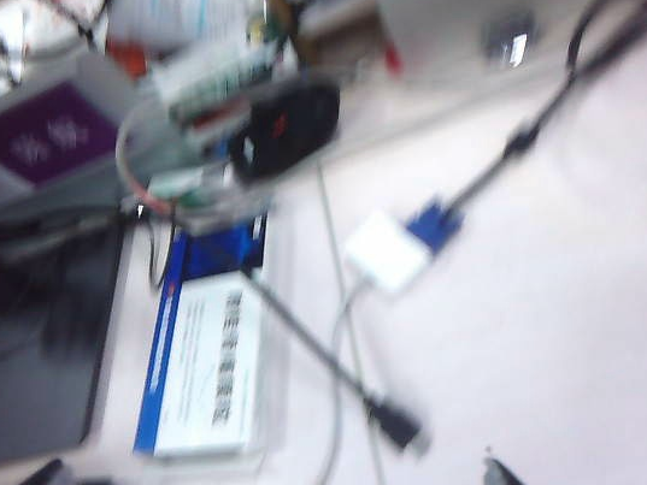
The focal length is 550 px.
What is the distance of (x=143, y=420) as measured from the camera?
39.9 cm

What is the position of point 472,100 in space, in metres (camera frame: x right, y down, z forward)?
(0.121, -0.115, 0.445)

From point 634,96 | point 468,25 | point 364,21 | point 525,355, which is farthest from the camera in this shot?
point 364,21

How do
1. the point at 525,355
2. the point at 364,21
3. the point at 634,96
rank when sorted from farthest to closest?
1. the point at 364,21
2. the point at 634,96
3. the point at 525,355

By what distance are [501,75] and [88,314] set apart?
1.363ft

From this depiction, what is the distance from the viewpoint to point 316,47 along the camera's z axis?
1.671 feet

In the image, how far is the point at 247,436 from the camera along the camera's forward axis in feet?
1.18

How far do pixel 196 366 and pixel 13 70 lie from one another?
0.37m

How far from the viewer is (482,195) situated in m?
0.40

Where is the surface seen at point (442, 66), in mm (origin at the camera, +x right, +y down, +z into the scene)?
(102, -150, 472)

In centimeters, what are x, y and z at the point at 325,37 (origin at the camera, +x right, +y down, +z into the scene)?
(0.2, -18.7, 50.5)

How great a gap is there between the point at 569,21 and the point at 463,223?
196 mm

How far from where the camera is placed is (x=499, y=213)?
38.7cm

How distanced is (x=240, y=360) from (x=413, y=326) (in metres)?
0.13

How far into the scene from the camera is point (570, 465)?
11.62 inches

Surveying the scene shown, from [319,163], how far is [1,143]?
0.27 metres

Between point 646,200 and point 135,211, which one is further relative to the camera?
point 135,211

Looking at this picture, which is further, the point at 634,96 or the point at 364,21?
the point at 364,21

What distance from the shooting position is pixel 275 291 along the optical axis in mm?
432

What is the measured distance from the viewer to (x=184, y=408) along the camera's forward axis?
15.33 inches

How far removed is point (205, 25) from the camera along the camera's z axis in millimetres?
520

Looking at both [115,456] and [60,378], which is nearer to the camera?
[115,456]

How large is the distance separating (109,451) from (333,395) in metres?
0.19
